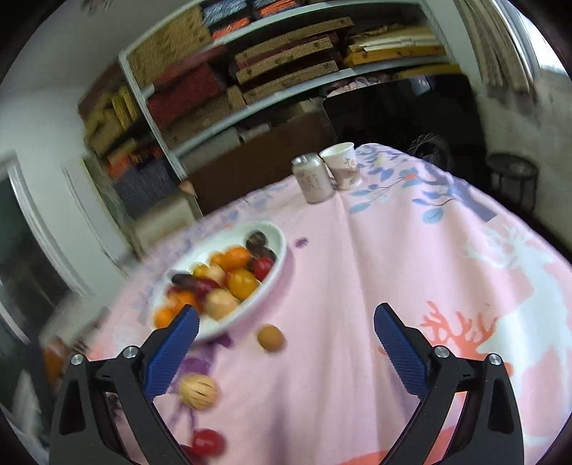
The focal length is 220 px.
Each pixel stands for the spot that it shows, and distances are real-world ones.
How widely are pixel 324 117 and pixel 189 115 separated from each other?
739mm

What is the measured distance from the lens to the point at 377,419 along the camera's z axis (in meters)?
0.109

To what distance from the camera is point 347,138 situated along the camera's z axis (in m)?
0.972

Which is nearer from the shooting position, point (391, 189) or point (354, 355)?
point (354, 355)

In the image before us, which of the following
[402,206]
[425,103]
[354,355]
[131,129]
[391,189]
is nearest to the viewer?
[354,355]

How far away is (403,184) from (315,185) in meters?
0.170

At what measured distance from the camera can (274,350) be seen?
0.682ft

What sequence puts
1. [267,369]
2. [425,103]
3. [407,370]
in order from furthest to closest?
[425,103] > [267,369] > [407,370]

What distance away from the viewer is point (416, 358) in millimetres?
64

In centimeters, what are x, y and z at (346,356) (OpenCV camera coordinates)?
(5.0, 9.5, 16.6)

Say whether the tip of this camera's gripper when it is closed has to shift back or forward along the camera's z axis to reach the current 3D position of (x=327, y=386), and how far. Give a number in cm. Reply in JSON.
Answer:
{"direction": "forward", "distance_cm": 2.2}

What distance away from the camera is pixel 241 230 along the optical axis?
0.411 m

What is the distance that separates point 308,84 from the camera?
3.069 feet

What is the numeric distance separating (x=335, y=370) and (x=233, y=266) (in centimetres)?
20.5

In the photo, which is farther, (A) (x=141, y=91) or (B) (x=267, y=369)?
(A) (x=141, y=91)

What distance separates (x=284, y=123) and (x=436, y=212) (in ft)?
3.314

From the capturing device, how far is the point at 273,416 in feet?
0.481

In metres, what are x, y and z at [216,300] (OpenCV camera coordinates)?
(-0.082, 0.065, 0.239)

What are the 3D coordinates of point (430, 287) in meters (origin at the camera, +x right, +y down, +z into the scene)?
(0.134, 0.040, 0.172)

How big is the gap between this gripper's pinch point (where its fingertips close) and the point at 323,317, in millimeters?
101

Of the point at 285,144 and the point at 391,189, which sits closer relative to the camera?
the point at 391,189

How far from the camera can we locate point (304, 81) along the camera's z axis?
92.1 centimetres

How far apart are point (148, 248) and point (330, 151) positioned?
56.16 inches

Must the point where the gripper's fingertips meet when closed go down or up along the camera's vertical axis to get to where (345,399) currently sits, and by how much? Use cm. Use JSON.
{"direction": "down", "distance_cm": 8.2}

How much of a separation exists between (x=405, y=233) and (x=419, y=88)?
110.9 centimetres

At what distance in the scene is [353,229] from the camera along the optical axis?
0.313m

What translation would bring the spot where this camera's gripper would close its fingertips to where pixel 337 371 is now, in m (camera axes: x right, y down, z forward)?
(0.040, 0.069, 0.029)
